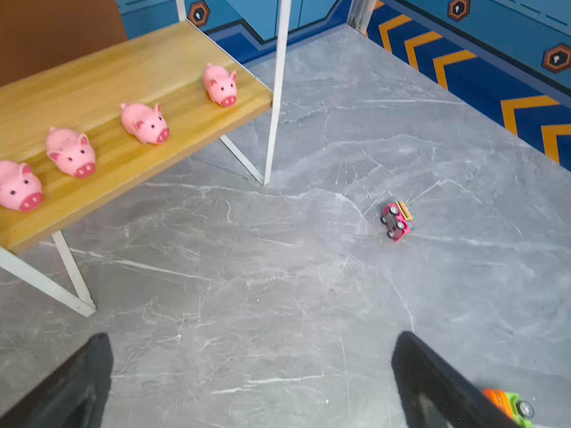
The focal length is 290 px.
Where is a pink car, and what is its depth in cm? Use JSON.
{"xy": [396, 216], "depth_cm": 41.2}
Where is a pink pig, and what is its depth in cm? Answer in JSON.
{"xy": [10, 182], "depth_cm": 22.5}
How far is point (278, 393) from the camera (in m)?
0.315
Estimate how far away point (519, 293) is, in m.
0.387
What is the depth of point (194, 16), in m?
0.531
